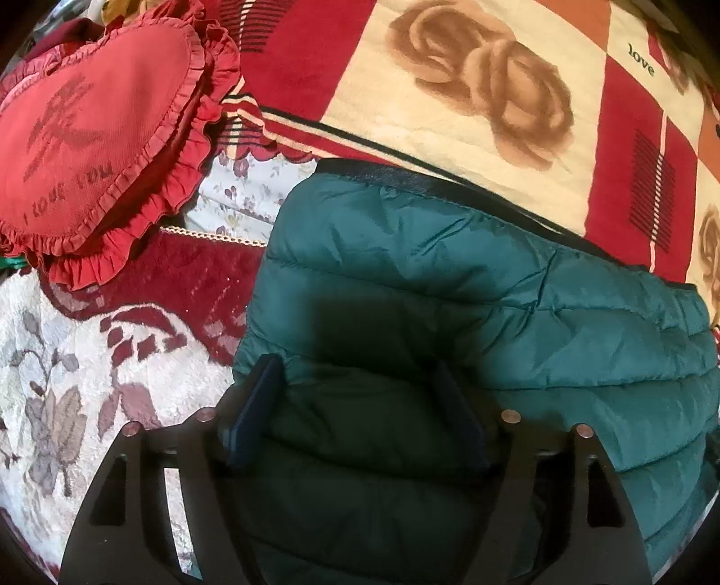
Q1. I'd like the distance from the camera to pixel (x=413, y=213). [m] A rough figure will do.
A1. Roughly 0.11 m from the viewpoint.

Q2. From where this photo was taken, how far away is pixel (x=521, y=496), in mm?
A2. That's 43 mm.

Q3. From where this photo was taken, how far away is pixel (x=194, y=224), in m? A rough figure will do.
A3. The camera is 0.27 m from pixel (x=194, y=224).

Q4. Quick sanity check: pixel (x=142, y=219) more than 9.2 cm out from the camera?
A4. yes

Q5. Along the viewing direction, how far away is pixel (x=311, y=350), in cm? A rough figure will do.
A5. I'd estimate 12 cm.

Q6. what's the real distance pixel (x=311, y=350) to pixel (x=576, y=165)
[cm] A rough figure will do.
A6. That's roughly 30 cm.

